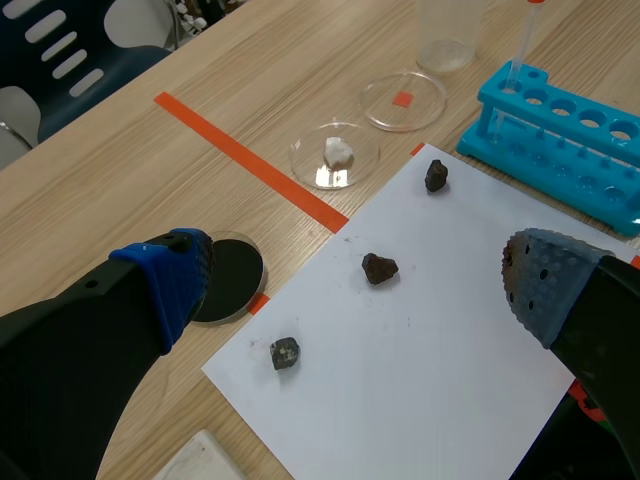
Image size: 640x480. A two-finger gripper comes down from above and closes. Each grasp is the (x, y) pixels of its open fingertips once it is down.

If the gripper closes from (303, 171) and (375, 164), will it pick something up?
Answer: No

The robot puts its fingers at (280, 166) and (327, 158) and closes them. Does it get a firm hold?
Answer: No

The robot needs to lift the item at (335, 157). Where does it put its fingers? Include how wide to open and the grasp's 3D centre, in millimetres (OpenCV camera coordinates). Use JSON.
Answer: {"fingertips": [[314, 159], [363, 151]], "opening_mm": 49, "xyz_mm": [15, -93, 397]}

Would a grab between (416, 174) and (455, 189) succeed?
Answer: Yes

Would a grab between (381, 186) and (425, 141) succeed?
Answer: No

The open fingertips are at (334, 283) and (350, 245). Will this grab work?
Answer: No

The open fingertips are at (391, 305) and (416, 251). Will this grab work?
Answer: No

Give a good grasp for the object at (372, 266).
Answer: [[340, 262], [422, 280]]

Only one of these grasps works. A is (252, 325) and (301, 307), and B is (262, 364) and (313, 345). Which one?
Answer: B

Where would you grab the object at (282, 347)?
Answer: [[263, 377], [310, 335]]

